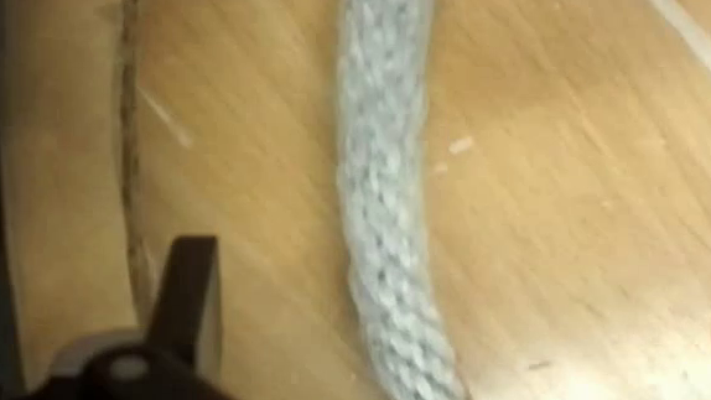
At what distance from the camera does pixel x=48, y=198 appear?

About 14.4 centimeters.

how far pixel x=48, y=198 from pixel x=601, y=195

That's roughly 11.2 centimeters.

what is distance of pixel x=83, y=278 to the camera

Close to 14.9 centimeters.

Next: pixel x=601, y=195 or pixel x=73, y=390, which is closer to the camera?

Should be pixel x=73, y=390.

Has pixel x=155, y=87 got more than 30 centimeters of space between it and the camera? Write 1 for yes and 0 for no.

0

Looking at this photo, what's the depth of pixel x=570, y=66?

It's 18.4 centimeters away.

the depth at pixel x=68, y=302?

15.0 centimeters or so.

